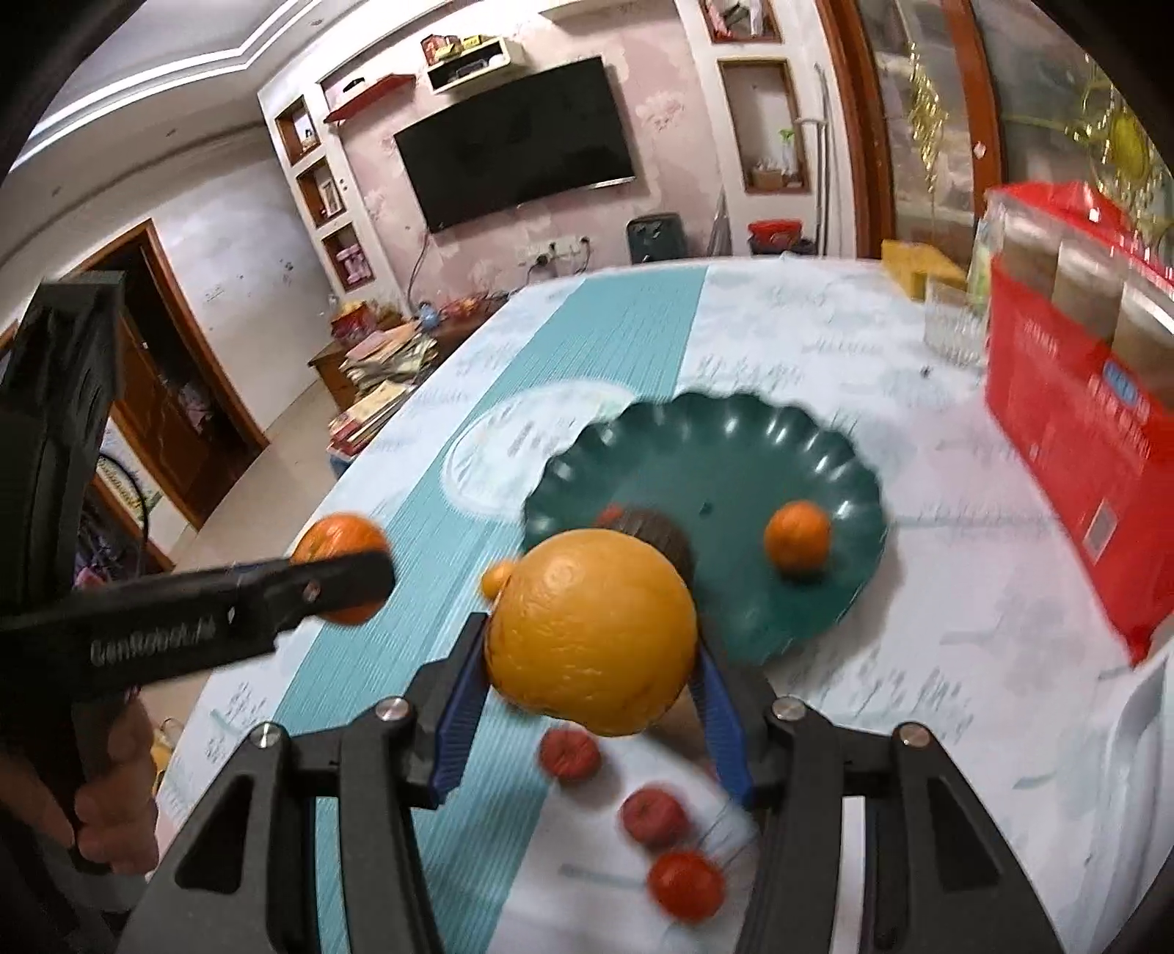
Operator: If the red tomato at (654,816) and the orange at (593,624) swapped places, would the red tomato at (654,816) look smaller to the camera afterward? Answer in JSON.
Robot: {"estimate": "no"}
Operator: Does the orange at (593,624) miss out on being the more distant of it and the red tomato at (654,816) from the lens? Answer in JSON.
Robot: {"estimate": "yes"}
